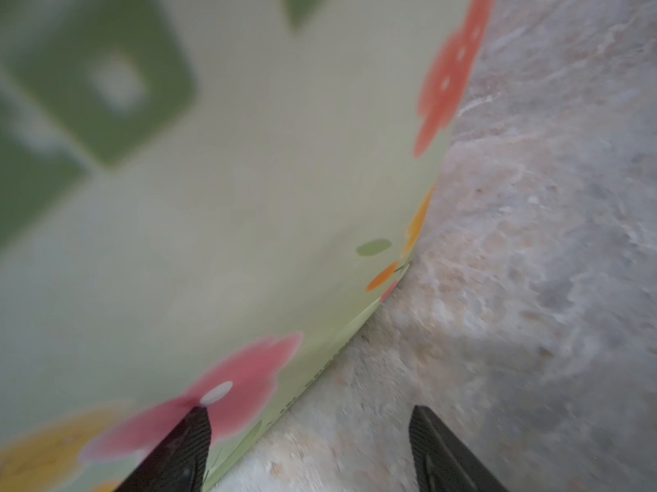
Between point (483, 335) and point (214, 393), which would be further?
point (483, 335)

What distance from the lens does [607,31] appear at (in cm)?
23.6

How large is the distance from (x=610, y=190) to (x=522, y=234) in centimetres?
5.0

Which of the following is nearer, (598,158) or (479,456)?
(479,456)

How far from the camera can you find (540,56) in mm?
247

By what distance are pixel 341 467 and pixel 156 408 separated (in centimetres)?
11.1

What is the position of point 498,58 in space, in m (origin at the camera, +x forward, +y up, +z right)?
(0.263, 0.151, 0.145)

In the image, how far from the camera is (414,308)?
17.4 cm

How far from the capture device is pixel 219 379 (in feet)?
0.290

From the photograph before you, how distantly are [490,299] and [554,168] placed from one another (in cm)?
9.5

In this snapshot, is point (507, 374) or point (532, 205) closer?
point (507, 374)

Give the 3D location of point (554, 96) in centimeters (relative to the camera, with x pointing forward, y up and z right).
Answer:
(22.2, 10.0, 16.2)

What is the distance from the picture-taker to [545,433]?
127mm

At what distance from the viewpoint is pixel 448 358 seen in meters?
0.154

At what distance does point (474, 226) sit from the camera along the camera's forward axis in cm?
18.9

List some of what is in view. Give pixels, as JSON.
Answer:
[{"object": "paper bag", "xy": [226, 213]}]

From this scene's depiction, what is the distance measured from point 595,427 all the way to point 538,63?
245 millimetres

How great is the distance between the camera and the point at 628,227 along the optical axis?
161 millimetres
